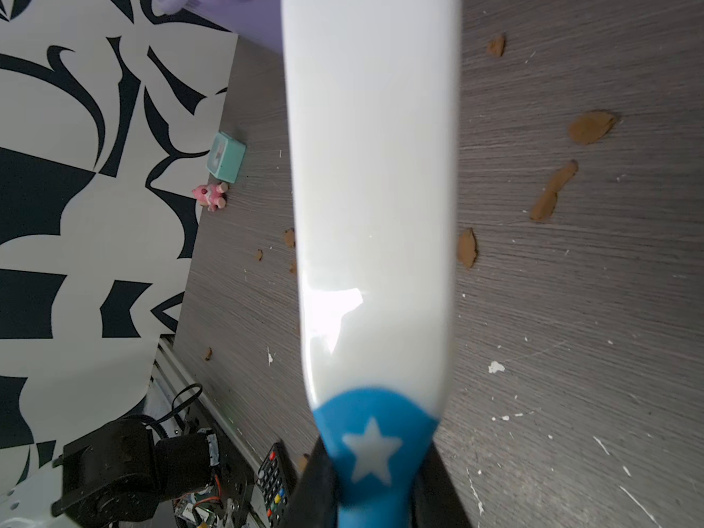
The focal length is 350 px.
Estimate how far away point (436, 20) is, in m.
0.06
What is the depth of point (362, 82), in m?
0.06
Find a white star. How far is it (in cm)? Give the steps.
Pixel: (371, 447)
Edge pixels: (369, 473), (374, 417)
Size in pixels = sqrt((374 - 369)^2 + (473 - 417)^2) = 56 px
True size ≈ 1.0 cm
Depth = focal length * true size / size in pixels = 350 * 1.0 / 56 = 6.2 cm
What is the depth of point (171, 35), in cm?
60.2
